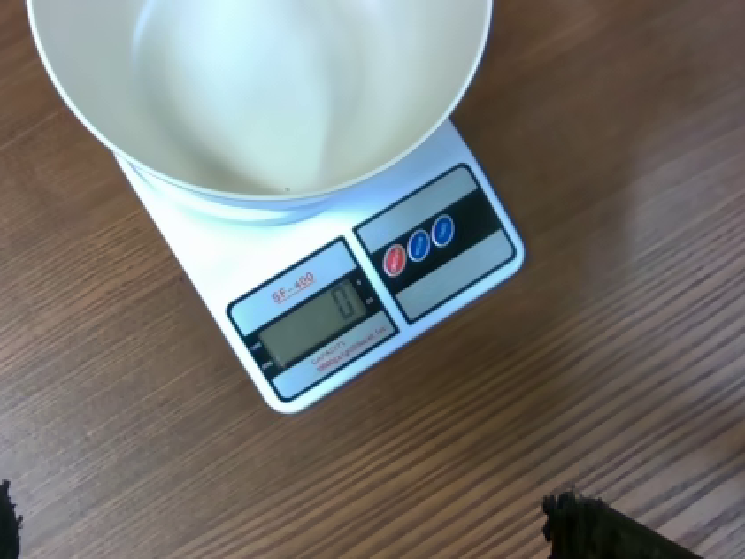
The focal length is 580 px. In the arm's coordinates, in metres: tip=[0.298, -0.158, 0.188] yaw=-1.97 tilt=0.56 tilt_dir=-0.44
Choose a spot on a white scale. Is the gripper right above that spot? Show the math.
White scale: at (376, 290)
Spot straight below the gripper: (283, 424)
Error right in the picture ≈ 0.045 m
Error up in the picture ≈ 0.067 m
Picture right, in the arm's axes = (cos(yaw), sin(yaw)) = (cos(-1.97), sin(-1.97)) = (-0.389, -0.921)
Picture up, in the arm's axes = (-sin(yaw), cos(yaw)) = (0.921, -0.389)
Move = error right × picture right + error up × picture up = 0.045 × (-0.389, -0.921) + 0.067 × (0.921, -0.389) = (0.044, -0.068) m
Goal = tip + move = (0.298, -0.158) + (0.044, -0.068) = (0.342, -0.226) m
Distance to move = √(0.044² + (-0.068)²) = 0.081 m
Lined up (within 0.02 m)? 0.081 ≥ 0.02, so no
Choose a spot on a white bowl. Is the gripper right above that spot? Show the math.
White bowl: at (259, 89)
Spot straight below the gripper: (283, 424)
Error right in the picture ≈ -0.013 m
Error up in the picture ≈ 0.157 m
Picture right, in the arm's axes = (cos(yaw), sin(yaw)) = (cos(-1.97), sin(-1.97)) = (-0.389, -0.921)
Picture up, in the arm's axes = (-sin(yaw), cos(yaw)) = (0.921, -0.389)
Move = error right × picture right + error up × picture up = -0.013 × (-0.389, -0.921) + 0.157 × (0.921, -0.389) = (0.150, -0.049) m
Goal = tip + move = (0.298, -0.158) + (0.150, -0.049) = (0.448, -0.207) m
Distance to move = √(0.150² + (-0.049)²) = 0.158 m
Lined up (within 0.02 m)? 0.158 ≥ 0.02, so no
